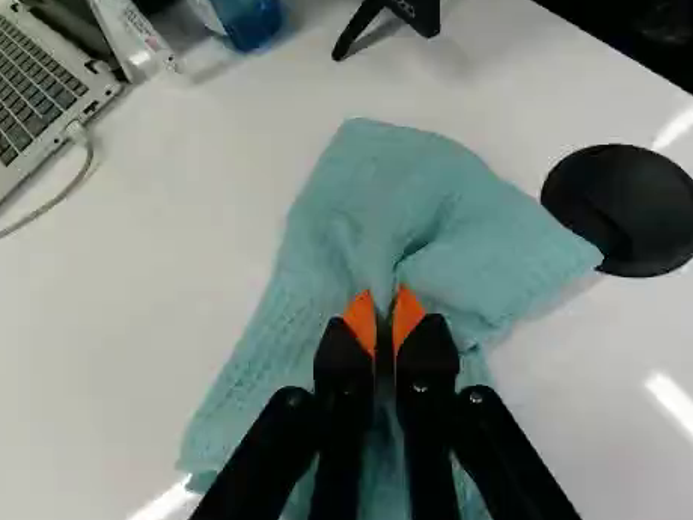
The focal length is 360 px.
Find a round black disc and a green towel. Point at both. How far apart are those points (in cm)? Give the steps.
Round black disc: pixel (624, 211), depth ≈ 21.4 cm
Green towel: pixel (381, 184), depth ≈ 23.6 cm
Offset in the image plane ≈ 14.6 cm
Depth offset = 23.6 − 21.4 = 2.2 cm
Distance = √(offset in the image plane² + depth offset²) = √(14.6² + 2.2²) = 14.8 cm
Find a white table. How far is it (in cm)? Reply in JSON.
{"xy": [82, 365], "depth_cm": 23.7}
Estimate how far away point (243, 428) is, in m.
0.183
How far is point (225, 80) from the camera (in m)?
0.326
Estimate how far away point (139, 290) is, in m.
0.253
